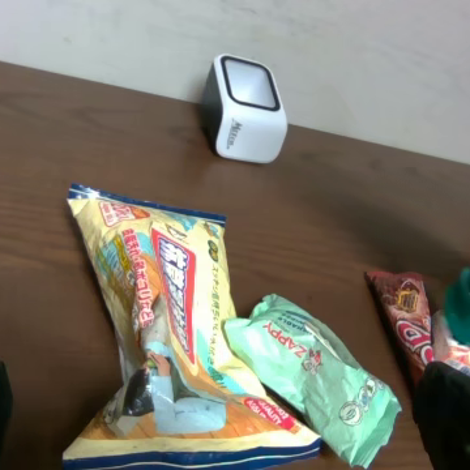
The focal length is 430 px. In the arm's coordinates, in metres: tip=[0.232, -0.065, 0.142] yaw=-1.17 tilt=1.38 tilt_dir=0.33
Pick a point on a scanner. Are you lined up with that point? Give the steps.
Scanner: pixel (244, 107)
Where the gripper would land if lowered straight down: below the picture
Error right in the picture ~ 0.069 m
Error up in the picture ~ 0.428 m
Picture right, in the arm's axes = (cos(yaw), sin(yaw)) = (cos(-1.17), sin(-1.17)) = (0.390, -0.921)
Picture up, in the arm's axes = (-sin(yaw), cos(yaw)) = (0.921, 0.390)
Move = error right * picture right + error up * picture up = 0.069 * (0.390, -0.921) + 0.428 * (0.921, 0.390) = (0.421, 0.103) m
New position = tip + move = (0.232, -0.065) + (0.421, 0.103) = (0.653, 0.038) m
Length of the move = sqrt(0.421**2 + 0.103**2) = 0.433 m
Lined up (within 0.02 m)? 0.433 >= 0.02, so no
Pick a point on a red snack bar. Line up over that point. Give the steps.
Red snack bar: pixel (405, 317)
Where the gripper would land if lowered straight down: below the picture
Error right in the picture ~ 0.218 m
Error up in the picture ~ 0.187 m
Picture right, in the arm's axes = (cos(yaw), sin(yaw)) = (cos(-1.17), sin(-1.17)) = (0.390, -0.921)
Picture up, in the arm's axes = (-sin(yaw), cos(yaw)) = (0.921, 0.390)
Move = error right * picture right + error up * picture up = 0.218 * (0.390, -0.921) + 0.187 * (0.921, 0.390) = (0.257, -0.128) m
New position = tip + move = (0.232, -0.065) + (0.257, -0.128) = (0.489, -0.193) m
Length of the move = sqrt(0.257**2 + (-0.128)**2) = 0.287 m
Already lined up (within 0.02 m)? 0.287 >= 0.02, so no
